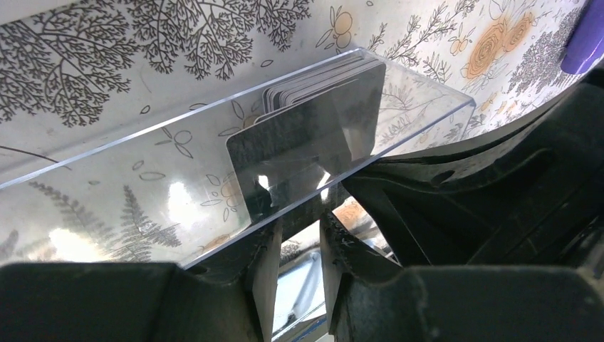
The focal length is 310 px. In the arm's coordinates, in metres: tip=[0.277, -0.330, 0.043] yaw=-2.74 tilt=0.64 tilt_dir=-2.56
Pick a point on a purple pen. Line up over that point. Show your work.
Purple pen: at (585, 45)
Where the gripper would land: (265, 176)
Gap right in the image ~ 0.356 m
Gap up in the image ~ -0.001 m
Image right, in the arm's axes = (cos(yaw), sin(yaw)) = (cos(-2.74), sin(-2.74)) = (-0.920, -0.391)
Image up, in the arm's axes = (-sin(yaw), cos(yaw)) = (0.391, -0.920)
Move = gap right * image right + gap up * image up = 0.356 * (-0.920, -0.391) + (-0.001) * (0.391, -0.920) = (-0.328, -0.138) m
Target = tip + move = (0.277, -0.330) + (-0.328, -0.138) = (-0.051, -0.468) m
Length of the move = sqrt((-0.328)**2 + (-0.138)**2) = 0.356 m
Lined up before the move (within 0.02 m)? 0.356 >= 0.02, so no
